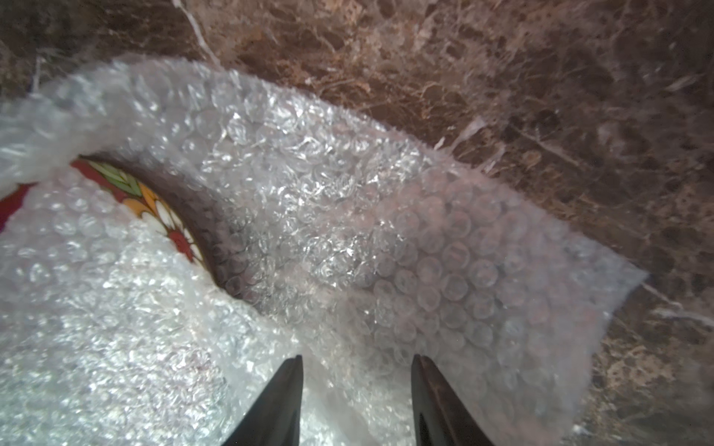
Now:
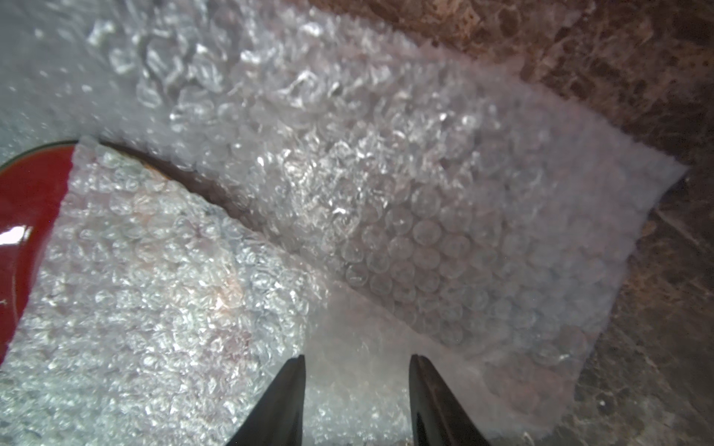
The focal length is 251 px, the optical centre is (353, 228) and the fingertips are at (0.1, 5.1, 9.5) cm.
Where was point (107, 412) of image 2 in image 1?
[58, 424]
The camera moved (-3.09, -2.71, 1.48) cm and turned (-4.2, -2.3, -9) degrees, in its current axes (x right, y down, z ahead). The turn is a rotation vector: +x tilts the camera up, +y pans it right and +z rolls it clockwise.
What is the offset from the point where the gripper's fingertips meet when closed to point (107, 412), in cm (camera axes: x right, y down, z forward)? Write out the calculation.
In image 1: (58, 424)
Lens distortion: small
Corrected for the turn = (58, 424) rotated by (4.2, 2.3, 9) degrees = (70, 346)
Shift in y = 346 - 412 = -66 px
Pixels from centre = 346 - 228 = 118 px
Depth = (focal length * move down - pixels from centre * move ahead) / shift = (251 * (-2.71) - 118 * 1.48) / (-66) = (-680.21 - 174.64) / (-66) = -854.85 / (-66) = 13.0 cm
Right of the camera ≈ -12.8 cm
Down from the camera ≈ 8.9 cm
Offset = (right, down, depth) - fingertips = (-12.8, 8.9, 13.0) - (0.1, 5.1, 9.5) = (-12.9, 3.8, 3.5) cm
Between the fingers? no
